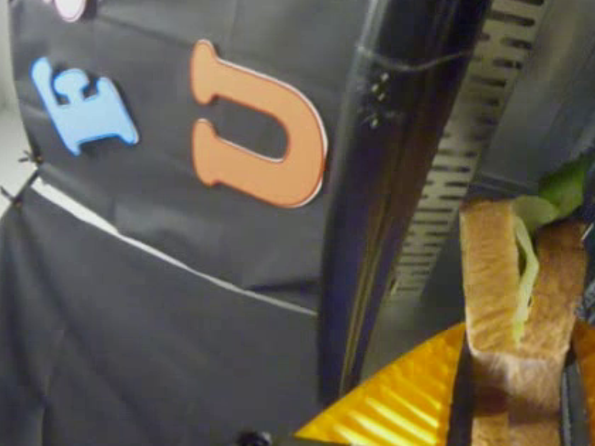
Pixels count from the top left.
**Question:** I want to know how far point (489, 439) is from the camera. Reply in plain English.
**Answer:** 11.1 cm.

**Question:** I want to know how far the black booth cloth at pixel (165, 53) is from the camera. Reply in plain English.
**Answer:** 81.3 cm.

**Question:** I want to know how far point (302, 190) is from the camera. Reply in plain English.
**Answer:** 81.7 cm.

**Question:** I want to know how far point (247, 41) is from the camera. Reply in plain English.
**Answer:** 69.2 cm.

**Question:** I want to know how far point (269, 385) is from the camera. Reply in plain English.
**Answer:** 101.3 cm.

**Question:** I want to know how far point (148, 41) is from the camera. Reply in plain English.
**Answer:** 82.4 cm.

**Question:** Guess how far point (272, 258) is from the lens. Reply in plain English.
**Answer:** 97.5 cm, roughly.

